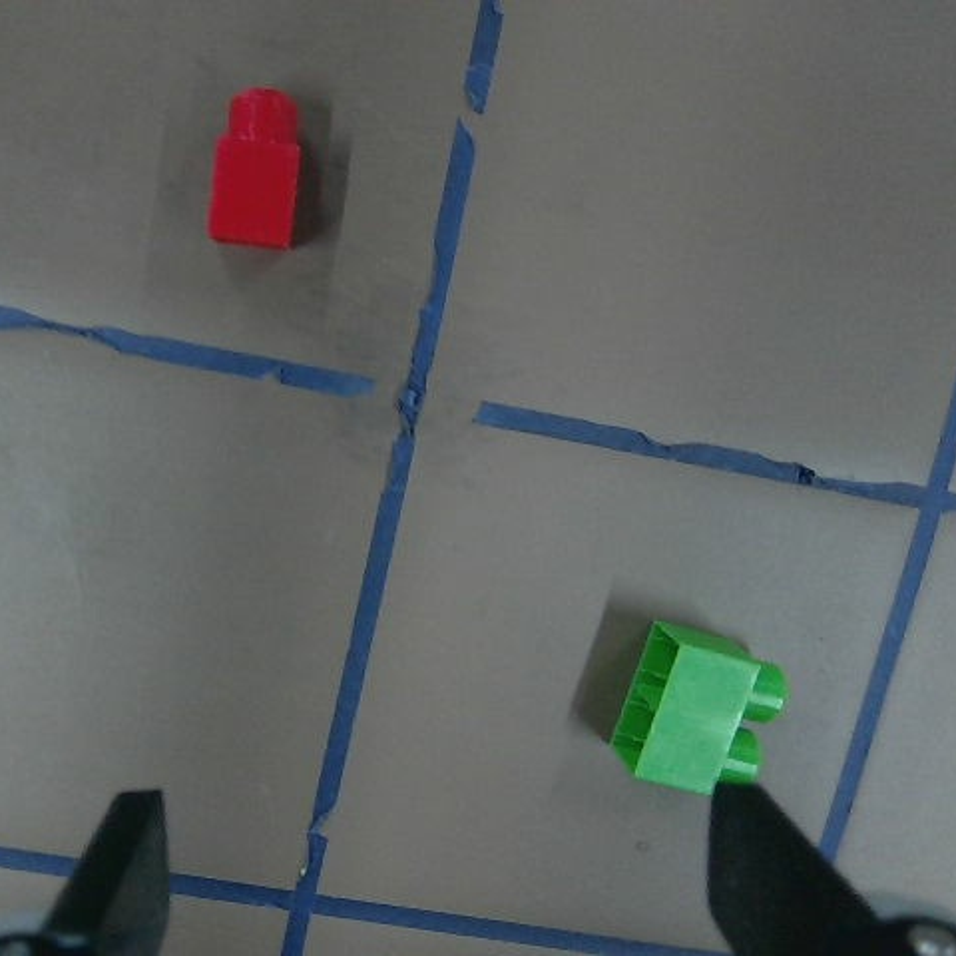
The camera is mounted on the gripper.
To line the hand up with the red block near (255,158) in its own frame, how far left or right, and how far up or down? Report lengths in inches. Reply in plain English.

To line the gripper up with the red block near (255,158) in its own frame, it should move 2.1 inches to the left and 6.1 inches up.

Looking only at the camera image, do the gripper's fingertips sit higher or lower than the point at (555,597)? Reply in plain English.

In the camera image, the gripper's fingertips appear lower than the point at (555,597).

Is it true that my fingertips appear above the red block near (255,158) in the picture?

No.

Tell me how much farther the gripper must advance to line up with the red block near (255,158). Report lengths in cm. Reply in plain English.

Along the tool axis, the red block near (255,158) sits beyond the tool tip by 20.2 centimetres.

